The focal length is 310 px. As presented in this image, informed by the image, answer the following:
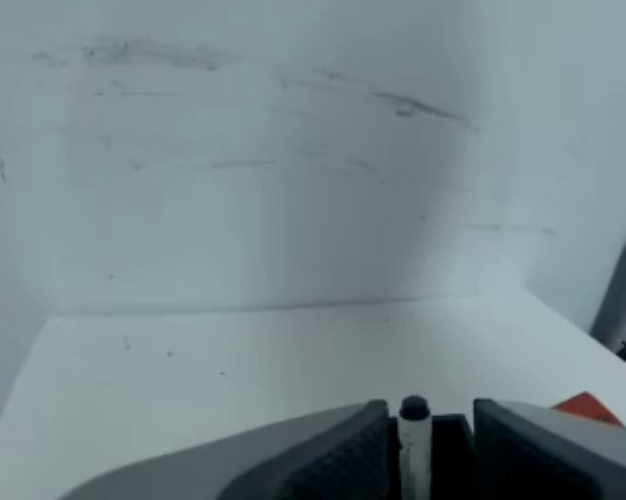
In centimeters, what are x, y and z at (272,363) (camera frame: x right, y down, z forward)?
(-4.6, 11.9, 33.5)

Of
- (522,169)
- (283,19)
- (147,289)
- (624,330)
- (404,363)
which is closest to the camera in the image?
(283,19)

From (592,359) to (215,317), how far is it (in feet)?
1.82

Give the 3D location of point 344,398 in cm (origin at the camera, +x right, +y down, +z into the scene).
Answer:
(2.5, 14.7, 29.4)

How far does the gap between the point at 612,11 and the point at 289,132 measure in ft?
2.02

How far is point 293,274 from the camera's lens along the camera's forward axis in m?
0.41

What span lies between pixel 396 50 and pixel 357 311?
340mm

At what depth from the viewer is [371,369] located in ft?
1.09

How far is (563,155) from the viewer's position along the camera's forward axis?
0.42 metres

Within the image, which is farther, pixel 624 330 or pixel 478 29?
pixel 624 330

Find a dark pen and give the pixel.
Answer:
[414,470]

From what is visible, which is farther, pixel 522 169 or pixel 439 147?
pixel 522 169

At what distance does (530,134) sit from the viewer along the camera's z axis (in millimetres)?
389

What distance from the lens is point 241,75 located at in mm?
304

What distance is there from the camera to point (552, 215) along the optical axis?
1.544ft

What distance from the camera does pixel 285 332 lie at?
38.2 centimetres

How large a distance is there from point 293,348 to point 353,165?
0.22 metres

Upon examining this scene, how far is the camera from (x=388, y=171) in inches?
14.83
